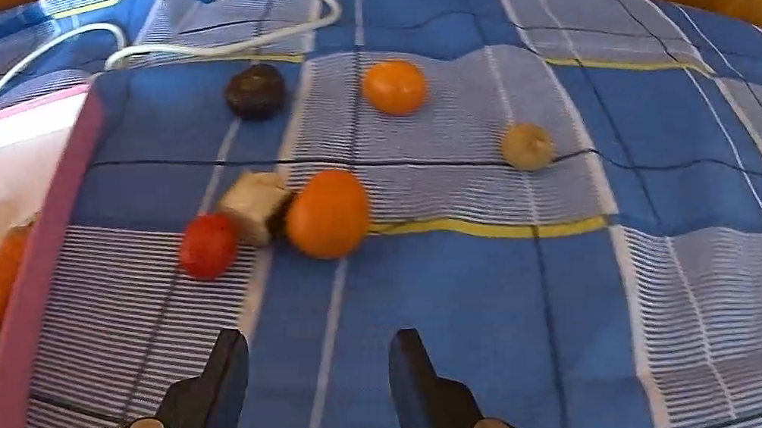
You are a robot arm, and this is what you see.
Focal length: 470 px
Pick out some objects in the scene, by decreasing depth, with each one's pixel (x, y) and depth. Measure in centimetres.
orange fruit: [393, 87]; 26.0 cm
small tan round ball: [524, 146]; 21.9 cm
red tomato: [208, 248]; 20.1 cm
orange fruit: [328, 218]; 19.3 cm

